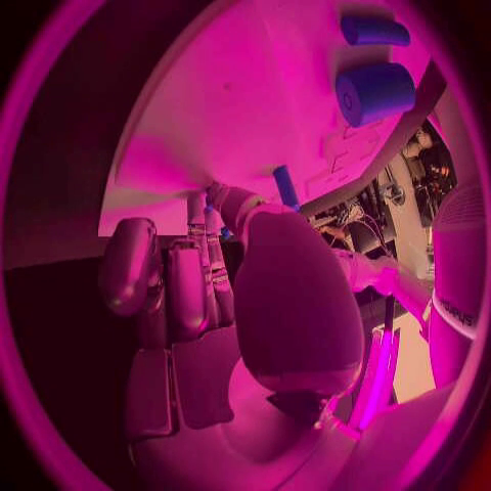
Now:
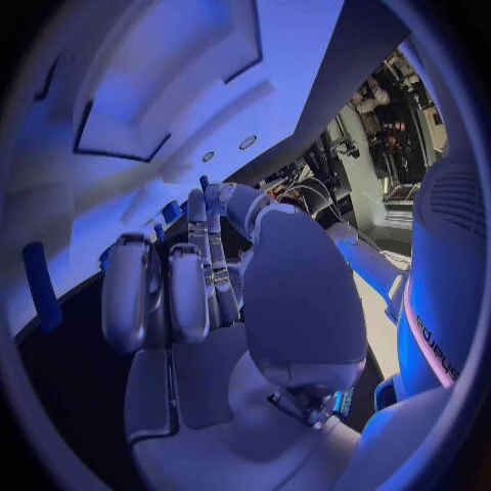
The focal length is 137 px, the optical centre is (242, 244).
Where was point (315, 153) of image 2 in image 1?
[368, 195]
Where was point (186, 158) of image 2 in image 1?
[323, 177]
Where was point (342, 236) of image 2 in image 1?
[386, 265]
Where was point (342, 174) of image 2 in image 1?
[388, 217]
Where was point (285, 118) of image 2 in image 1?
[360, 168]
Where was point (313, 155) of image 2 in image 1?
[366, 197]
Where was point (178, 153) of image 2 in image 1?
[322, 174]
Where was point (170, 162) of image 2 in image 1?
[317, 176]
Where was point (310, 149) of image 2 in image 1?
[363, 191]
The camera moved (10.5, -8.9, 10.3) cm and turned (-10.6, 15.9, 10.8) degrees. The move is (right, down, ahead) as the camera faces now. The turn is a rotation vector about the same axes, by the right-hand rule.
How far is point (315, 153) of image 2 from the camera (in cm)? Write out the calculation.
In image 1: (368, 195)
Lens distortion: too large to triangulate
Depth ~ 48.8 cm
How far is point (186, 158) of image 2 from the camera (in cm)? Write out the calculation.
In image 1: (323, 177)
Lens distortion: too large to triangulate
Depth ~ 10.1 cm
